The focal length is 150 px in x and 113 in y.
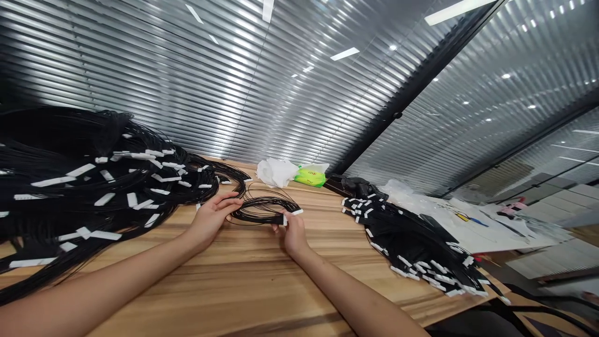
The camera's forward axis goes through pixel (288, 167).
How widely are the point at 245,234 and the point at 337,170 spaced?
615mm

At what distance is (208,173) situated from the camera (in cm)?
41.2

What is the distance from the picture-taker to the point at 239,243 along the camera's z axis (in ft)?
0.967

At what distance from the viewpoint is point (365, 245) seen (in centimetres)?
41.3

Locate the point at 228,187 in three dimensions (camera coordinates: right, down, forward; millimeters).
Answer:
(-179, 79, 439)

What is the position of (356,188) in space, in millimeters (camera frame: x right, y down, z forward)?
(324, 134, 694)

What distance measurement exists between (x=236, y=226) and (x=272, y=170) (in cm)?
26.3

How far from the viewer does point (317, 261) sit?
269 millimetres

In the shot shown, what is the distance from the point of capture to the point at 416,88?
53.2 centimetres

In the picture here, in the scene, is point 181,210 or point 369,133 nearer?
point 181,210

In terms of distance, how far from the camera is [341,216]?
50.3 centimetres

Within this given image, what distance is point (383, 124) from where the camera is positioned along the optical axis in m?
0.610

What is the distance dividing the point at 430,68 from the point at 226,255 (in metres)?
0.906

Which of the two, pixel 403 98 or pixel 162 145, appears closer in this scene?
pixel 162 145

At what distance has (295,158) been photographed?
20.226ft

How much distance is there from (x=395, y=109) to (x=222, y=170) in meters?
0.718

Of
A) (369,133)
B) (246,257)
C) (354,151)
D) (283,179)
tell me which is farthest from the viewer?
(354,151)

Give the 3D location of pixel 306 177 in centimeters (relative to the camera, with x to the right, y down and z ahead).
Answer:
(7.7, 5.7, 60.5)

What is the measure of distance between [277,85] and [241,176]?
2635 mm

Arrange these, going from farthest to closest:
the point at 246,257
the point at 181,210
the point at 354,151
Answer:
the point at 354,151, the point at 181,210, the point at 246,257

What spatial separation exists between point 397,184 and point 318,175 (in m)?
0.568

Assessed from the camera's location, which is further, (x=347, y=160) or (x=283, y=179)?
(x=347, y=160)

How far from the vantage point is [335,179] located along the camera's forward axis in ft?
2.171
